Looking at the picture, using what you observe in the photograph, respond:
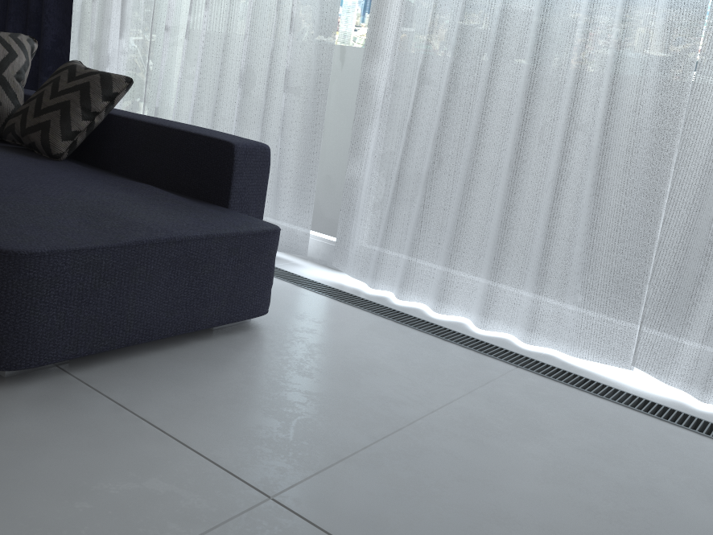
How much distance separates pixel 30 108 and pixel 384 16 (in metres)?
1.31

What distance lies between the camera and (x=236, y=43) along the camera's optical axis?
9.81ft

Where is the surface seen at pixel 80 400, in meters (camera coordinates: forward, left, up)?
(1.47, 0.56, -0.27)

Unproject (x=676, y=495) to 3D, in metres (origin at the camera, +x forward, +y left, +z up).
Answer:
(1.49, -0.64, -0.46)

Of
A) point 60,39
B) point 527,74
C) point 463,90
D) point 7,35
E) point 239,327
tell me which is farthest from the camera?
point 60,39

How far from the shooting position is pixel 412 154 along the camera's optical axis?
2.47 meters

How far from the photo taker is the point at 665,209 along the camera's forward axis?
2005 millimetres

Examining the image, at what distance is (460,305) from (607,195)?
623 millimetres

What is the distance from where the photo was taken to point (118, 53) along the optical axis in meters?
3.37

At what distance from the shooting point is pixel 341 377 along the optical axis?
1.80m

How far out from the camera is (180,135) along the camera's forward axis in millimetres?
2271

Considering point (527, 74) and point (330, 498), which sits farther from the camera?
point (527, 74)

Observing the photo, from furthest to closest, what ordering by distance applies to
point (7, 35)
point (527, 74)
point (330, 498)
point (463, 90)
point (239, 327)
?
1. point (7, 35)
2. point (463, 90)
3. point (527, 74)
4. point (239, 327)
5. point (330, 498)

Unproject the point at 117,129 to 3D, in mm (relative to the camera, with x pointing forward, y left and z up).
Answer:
(2456, 841, 484)

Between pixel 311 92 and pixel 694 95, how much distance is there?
4.62 ft

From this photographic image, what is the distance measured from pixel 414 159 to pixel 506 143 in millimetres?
339

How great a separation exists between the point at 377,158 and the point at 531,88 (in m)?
0.61

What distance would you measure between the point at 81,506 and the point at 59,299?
0.50 m

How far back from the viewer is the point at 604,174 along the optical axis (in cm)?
206

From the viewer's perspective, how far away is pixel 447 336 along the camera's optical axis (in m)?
2.25

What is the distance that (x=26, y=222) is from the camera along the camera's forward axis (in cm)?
159

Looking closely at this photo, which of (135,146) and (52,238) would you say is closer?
(52,238)

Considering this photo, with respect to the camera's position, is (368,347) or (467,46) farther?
(467,46)
